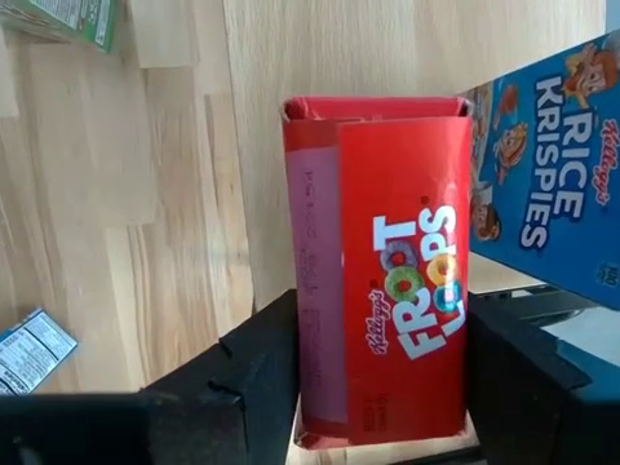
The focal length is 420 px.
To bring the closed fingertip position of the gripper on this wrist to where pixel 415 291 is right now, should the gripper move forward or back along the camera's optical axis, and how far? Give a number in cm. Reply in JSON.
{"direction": "back", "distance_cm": 2.7}

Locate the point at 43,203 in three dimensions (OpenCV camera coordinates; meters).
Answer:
(-0.203, -0.022, 0.332)

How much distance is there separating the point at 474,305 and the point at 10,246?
0.361m

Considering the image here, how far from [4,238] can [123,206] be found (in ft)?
0.294

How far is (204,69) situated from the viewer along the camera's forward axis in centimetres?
33.0

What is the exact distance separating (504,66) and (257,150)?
13.2 centimetres

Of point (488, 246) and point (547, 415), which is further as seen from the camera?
point (488, 246)

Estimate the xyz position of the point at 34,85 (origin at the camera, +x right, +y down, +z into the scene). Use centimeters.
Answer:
(-20.1, -10.7, 31.9)

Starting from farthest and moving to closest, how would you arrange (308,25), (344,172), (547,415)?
(308,25) → (344,172) → (547,415)

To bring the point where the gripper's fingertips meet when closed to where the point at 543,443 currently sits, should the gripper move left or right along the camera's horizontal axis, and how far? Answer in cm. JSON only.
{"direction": "right", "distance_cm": 1.7}

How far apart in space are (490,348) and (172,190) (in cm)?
30.6

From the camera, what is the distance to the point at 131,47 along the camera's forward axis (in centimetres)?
32.2

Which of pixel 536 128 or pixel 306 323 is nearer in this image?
pixel 306 323

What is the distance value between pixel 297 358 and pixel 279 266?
0.391 ft

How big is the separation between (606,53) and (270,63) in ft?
0.443

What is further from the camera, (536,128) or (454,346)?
(536,128)

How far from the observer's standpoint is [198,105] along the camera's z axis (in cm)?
33.4

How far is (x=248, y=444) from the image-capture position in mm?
64

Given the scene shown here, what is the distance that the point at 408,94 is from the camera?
0.667 feet

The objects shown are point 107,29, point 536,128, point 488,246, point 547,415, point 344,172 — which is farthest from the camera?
point 107,29

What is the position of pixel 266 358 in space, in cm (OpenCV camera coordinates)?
(-0.7, 2.1, 7.2)

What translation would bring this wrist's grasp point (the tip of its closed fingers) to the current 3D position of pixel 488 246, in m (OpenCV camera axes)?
(0.053, -0.013, 0.054)

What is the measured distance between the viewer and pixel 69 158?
12.96 inches

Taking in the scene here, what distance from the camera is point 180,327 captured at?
1.178ft

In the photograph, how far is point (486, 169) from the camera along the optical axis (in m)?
0.165

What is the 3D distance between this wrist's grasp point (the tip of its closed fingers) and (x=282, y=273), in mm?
107

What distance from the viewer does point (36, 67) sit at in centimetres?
31.8
